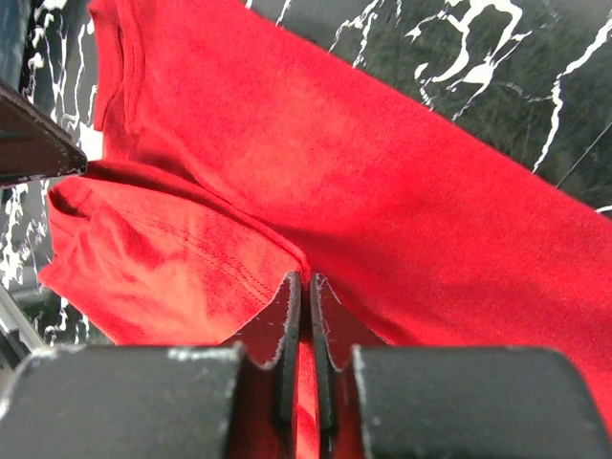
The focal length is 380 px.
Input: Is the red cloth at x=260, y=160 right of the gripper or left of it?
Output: Left.
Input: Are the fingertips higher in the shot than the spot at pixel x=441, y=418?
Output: Yes.
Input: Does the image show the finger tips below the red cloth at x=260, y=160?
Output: Yes.
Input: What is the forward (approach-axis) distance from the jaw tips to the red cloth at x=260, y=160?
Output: 0.072 m.
